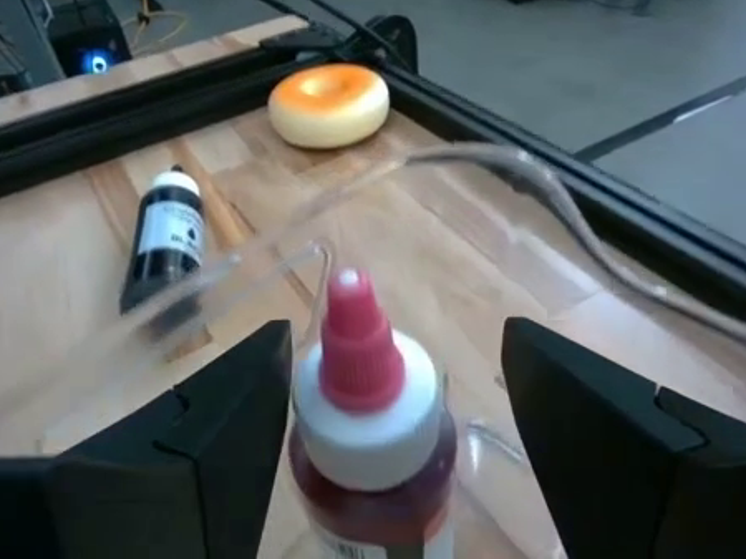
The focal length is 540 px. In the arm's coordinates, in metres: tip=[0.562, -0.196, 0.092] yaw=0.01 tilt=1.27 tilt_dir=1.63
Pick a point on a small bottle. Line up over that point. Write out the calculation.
Small bottle: at (365, 410)
Spot straight below the gripper: (410, 352)
Offset right in the picture ≈ -0.009 m
Offset up in the picture ≈ -0.016 m
Picture right, in the arm's axes = (cos(yaw), sin(yaw)) = (cos(0.01), sin(0.01)) = (1.000, 0.010)
Picture up, in the arm's axes = (-sin(yaw), cos(yaw)) = (-0.010, 1.000)
Move = offset right · picture right + offset up · picture up = -0.009 · (1.000, 0.010) + (-0.016) · (-0.010, 1.000) = (-0.009, -0.016) m
Goal = tip + move = (0.562, -0.196) + (-0.009, -0.016) = (0.553, -0.212) m
Length of the move = √((-0.009)² + (-0.016)²) = 0.018 m
Lined up before the move (within 0.02 m)? 0.018 < 0.02, so yes
